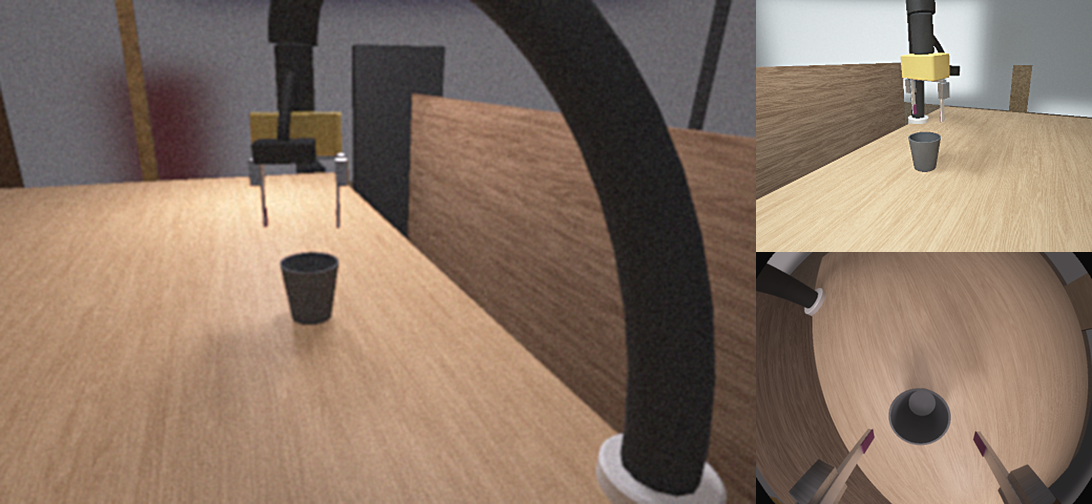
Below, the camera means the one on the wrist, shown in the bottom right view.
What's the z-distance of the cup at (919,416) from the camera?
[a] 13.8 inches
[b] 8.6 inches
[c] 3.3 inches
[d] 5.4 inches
b
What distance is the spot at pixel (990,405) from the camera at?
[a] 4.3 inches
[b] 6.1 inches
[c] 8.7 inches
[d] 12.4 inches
c
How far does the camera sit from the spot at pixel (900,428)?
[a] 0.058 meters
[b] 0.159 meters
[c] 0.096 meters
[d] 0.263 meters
b
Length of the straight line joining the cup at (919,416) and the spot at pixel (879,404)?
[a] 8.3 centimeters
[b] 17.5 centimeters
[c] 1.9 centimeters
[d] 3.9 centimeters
a
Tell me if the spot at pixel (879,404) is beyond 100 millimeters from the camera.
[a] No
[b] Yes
b
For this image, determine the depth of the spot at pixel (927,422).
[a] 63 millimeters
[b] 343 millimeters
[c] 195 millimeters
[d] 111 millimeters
c
